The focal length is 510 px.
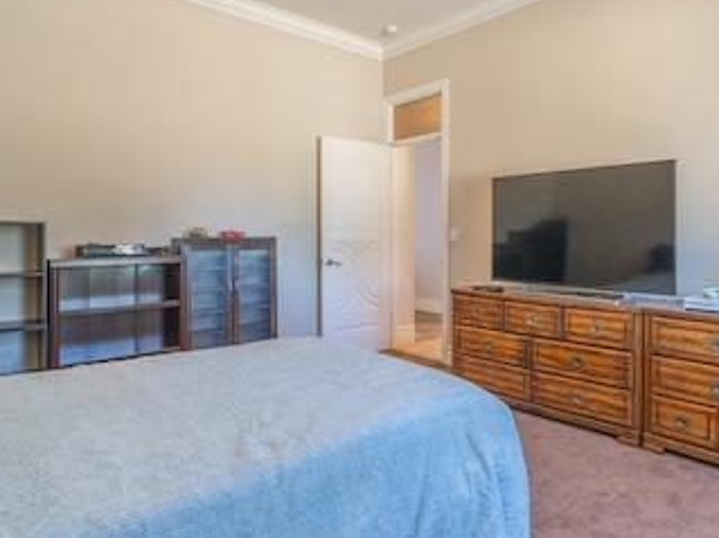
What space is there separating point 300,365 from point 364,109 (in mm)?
3446

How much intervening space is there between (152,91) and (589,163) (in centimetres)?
316

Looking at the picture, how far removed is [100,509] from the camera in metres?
1.15

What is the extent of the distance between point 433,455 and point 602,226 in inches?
78.3

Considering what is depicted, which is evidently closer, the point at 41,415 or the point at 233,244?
the point at 41,415

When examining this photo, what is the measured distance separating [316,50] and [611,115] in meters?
2.73

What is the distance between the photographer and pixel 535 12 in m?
3.50

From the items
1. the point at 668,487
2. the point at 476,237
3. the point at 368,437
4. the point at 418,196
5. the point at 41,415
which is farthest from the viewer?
the point at 418,196

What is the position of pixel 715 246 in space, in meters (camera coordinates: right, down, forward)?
(2.02, -0.13, 2.56)

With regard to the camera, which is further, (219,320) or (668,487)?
(219,320)

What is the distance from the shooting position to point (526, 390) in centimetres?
314

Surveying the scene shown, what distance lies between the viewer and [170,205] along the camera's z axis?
13.4 ft

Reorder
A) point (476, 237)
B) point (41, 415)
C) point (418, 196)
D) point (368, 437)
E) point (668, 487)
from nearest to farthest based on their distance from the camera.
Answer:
point (368, 437) → point (41, 415) → point (668, 487) → point (476, 237) → point (418, 196)

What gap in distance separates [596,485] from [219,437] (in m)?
1.72

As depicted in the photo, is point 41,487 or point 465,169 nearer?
point 41,487

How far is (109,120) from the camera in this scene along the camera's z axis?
3823 mm

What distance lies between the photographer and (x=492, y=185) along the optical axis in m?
3.64

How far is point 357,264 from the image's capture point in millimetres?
4931

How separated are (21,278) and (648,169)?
382 cm

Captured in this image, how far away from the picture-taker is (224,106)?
424 cm

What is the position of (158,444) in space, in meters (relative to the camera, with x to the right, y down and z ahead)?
(-0.48, 0.44, 1.45)

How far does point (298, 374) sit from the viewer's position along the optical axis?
2003 mm

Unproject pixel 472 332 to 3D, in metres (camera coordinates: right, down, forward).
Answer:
(0.81, 0.42, 3.46)
